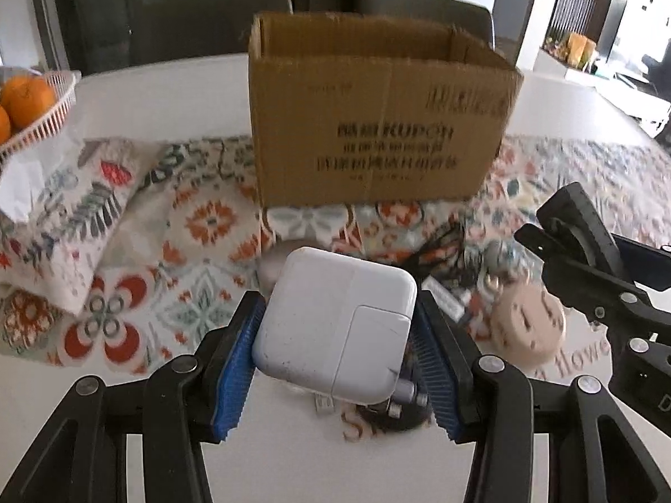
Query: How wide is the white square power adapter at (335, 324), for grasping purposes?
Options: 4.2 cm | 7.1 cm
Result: 4.2 cm
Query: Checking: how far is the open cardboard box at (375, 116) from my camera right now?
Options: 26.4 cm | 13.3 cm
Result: 26.4 cm
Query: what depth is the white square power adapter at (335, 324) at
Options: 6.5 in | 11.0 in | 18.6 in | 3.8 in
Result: 3.8 in
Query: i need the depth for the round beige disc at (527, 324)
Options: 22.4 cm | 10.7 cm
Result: 22.4 cm
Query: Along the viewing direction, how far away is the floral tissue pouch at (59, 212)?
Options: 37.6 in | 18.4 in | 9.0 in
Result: 9.0 in
